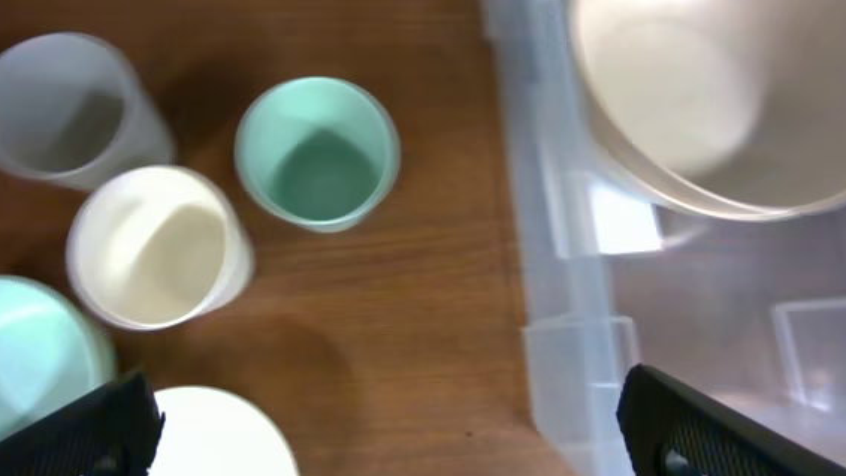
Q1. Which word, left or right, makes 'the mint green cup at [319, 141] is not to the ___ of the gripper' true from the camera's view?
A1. right

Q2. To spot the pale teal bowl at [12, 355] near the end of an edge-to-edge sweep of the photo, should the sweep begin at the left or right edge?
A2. right

